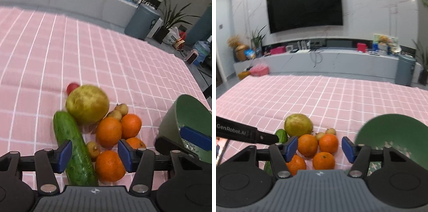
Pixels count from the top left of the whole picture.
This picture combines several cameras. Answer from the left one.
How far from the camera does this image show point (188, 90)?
523 mm

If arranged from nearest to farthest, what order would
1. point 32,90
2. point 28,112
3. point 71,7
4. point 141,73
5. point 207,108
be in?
point 28,112
point 32,90
point 141,73
point 207,108
point 71,7

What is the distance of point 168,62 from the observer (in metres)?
0.576

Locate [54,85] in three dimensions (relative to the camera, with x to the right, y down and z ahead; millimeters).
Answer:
(-93, -38, 274)

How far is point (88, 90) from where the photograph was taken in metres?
0.219

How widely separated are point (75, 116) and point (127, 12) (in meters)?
1.648

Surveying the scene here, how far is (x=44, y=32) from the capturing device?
0.356 m

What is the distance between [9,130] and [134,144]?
0.627 ft

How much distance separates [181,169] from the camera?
0.069 metres

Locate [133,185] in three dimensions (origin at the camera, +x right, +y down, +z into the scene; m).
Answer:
(0.013, 0.035, 0.062)

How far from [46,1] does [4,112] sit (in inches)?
59.04

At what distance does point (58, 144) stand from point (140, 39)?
64.69 inches

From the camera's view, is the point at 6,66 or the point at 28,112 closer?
the point at 28,112

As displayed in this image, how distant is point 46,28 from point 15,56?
0.149 metres

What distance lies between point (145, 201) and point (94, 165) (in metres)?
0.181

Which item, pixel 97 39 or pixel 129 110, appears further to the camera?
pixel 97 39

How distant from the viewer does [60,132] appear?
198mm

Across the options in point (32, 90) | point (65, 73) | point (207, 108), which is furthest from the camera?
point (207, 108)

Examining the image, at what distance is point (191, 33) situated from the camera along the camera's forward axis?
2080 mm

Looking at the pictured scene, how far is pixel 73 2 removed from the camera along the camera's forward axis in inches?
50.69

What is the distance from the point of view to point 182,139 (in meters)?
0.217

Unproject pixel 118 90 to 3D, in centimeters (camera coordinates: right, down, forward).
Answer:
(2.9, -3.4, 34.3)

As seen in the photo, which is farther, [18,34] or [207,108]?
[207,108]
